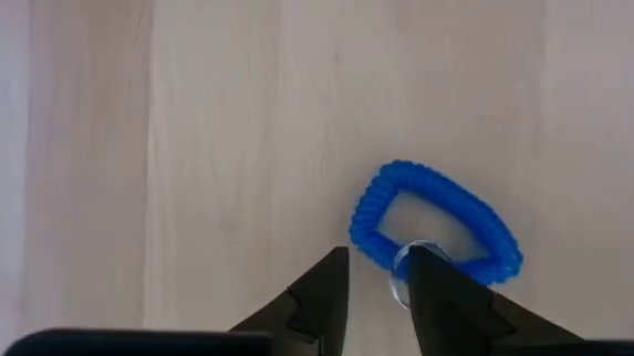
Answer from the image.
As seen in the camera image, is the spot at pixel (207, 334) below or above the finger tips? below
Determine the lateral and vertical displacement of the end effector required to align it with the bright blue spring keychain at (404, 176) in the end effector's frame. right 0.5 in and up 0.9 in
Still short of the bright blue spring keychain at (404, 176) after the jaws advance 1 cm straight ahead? yes
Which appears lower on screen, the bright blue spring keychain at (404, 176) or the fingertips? the fingertips
